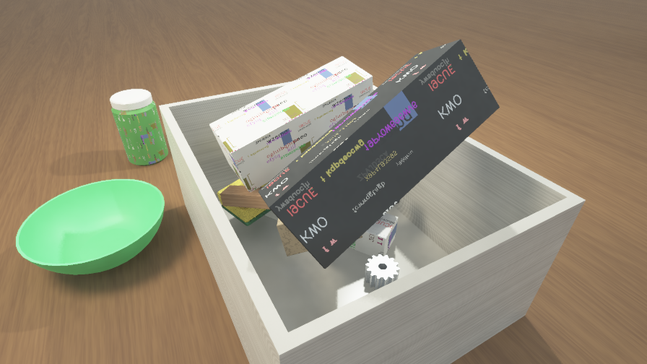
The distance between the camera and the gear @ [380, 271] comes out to 45.0 cm.
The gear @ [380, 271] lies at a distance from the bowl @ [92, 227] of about 41.7 cm.
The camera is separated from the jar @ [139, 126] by 63.7 cm.
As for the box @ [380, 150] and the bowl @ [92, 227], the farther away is the bowl.
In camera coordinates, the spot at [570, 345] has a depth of 39.9 cm.
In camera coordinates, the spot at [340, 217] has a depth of 29.3 cm.
